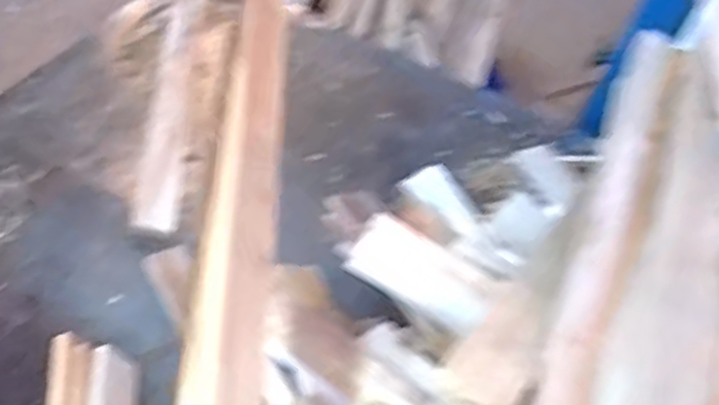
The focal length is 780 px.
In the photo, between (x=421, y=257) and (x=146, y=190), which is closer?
(x=421, y=257)

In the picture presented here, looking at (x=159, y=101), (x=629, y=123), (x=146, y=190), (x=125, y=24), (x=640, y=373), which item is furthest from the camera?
(x=125, y=24)

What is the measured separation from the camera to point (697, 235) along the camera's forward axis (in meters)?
0.61

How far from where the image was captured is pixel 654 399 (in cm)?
51.4

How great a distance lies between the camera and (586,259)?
0.61 m

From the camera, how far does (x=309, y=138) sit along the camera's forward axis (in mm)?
1072

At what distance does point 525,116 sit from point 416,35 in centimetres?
50.1

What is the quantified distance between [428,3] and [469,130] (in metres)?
0.58

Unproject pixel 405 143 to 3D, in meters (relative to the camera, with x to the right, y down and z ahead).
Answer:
(0.058, -0.079, 1.099)

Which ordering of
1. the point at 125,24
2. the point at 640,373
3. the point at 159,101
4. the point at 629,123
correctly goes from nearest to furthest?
the point at 640,373 → the point at 629,123 → the point at 159,101 → the point at 125,24

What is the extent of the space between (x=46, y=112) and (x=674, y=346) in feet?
2.62

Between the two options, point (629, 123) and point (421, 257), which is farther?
point (629, 123)

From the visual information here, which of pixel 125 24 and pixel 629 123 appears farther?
pixel 125 24

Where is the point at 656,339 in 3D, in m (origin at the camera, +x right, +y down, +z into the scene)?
(0.191, 0.091, 0.545)

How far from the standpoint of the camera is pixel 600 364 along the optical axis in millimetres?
533

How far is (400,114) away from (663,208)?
548 mm

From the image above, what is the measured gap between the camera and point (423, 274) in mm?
599

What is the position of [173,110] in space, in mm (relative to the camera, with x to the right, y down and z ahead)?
(-250, -124, 1036)

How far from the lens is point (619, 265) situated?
600 millimetres

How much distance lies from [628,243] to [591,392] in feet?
0.47

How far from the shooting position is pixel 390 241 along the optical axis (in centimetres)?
60.6

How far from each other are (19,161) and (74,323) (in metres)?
0.26

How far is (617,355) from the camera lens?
537 mm
